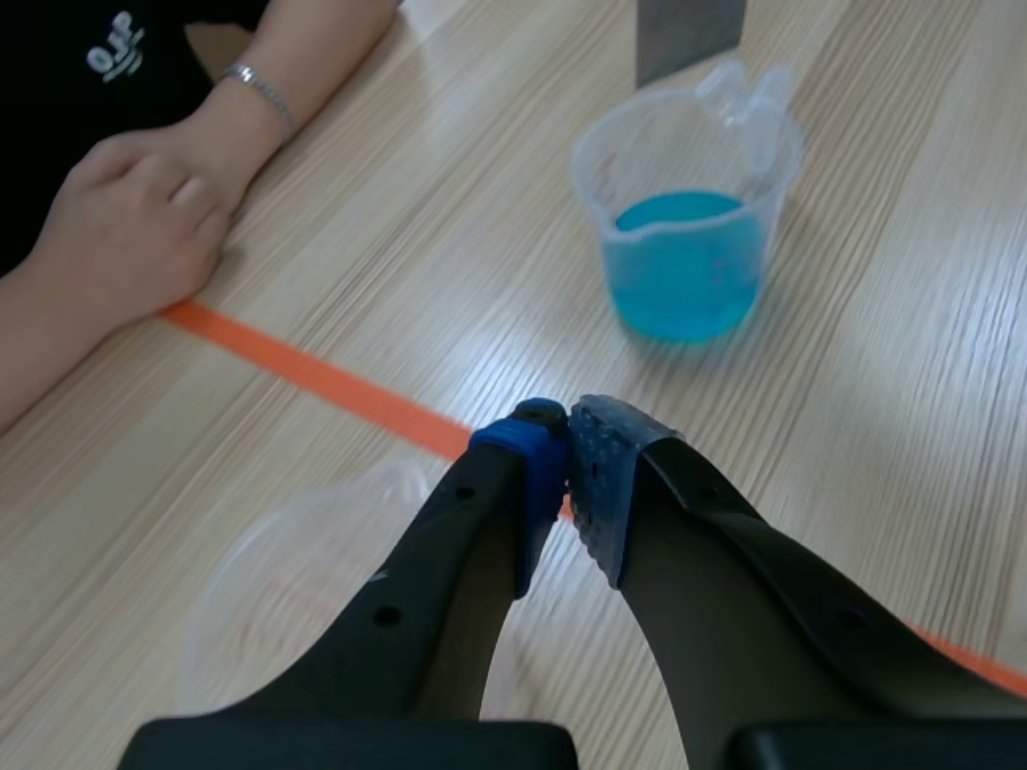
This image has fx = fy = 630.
Question: Tell me the width of the measuring cup at 682,172 in the real world.
Answer: 81 mm.

Question: What's the camera depth reading for the measuring cup at 682,172?
Answer: 318 mm.

